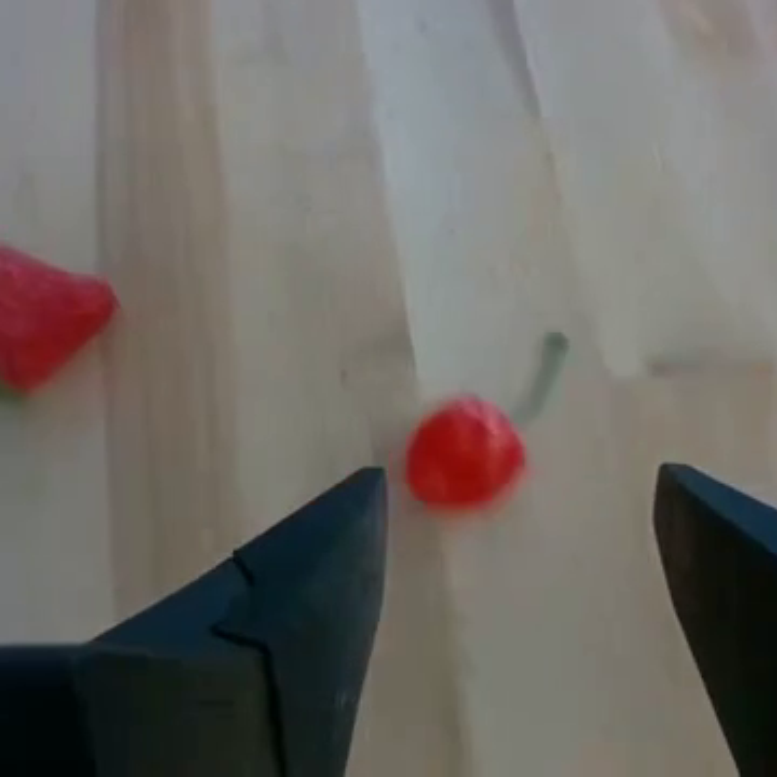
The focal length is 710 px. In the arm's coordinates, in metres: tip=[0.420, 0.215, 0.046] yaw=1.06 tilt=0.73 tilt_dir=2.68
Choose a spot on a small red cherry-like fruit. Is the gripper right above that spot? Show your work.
Small red cherry-like fruit: pixel (465, 452)
Where the gripper would land: (529, 549)
Gap right in the picture ≈ -0.013 m
Gap up in the picture ≈ 0.018 m
Picture right, in the arm's axes = (cos(yaw), sin(yaw)) = (cos(1.06), sin(1.06)) = (0.489, 0.872)
Picture up, in the arm's axes = (-sin(yaw), cos(yaw)) = (-0.872, 0.489)
Move = gap right * picture right + gap up * picture up = -0.013 * (0.489, 0.872) + 0.018 * (-0.872, 0.489) = (-0.022, -0.003) m
Target = tip + move = (0.420, 0.215) + (-0.022, -0.003) = (0.398, 0.212) m
Length of the move = sqrt((-0.022)^2 + (-0.003)^2) = 0.022 m
Lined up (within 0.02 m)? 0.022 >= 0.02, so no
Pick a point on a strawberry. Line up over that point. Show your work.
Strawberry: pixel (1, 320)
Where the gripper would land: (529, 549)
Gap right in the picture ≈ -0.110 m
Gap up in the picture ≈ 0.043 m
Picture right, in the arm's axes = (cos(yaw), sin(yaw)) = (cos(1.06), sin(1.06)) = (0.489, 0.872)
Picture up, in the arm's axes = (-sin(yaw), cos(yaw)) = (-0.872, 0.489)
Move = gap right * picture right + gap up * picture up = -0.110 * (0.489, 0.872) + 0.043 * (-0.872, 0.489) = (-0.091, -0.075) m
Target = tip + move = (0.420, 0.215) + (-0.091, -0.075) = (0.329, 0.140) m
Length of the move = sqrt((-0.091)^2 + (-0.075)^2) = 0.118 m
Lined up to begin with (within 0.02 m)? 0.118 >= 0.02, so no
